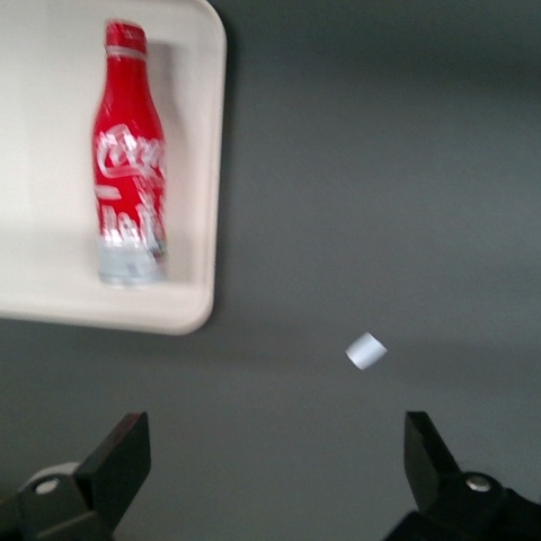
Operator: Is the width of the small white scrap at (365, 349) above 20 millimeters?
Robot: Yes.
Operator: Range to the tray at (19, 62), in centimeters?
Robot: 33.9 centimeters.
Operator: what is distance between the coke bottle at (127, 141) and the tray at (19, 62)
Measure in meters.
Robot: 0.127 meters.
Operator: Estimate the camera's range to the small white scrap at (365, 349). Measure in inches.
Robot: 15.3 inches.
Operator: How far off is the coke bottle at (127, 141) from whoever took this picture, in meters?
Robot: 0.306 meters.
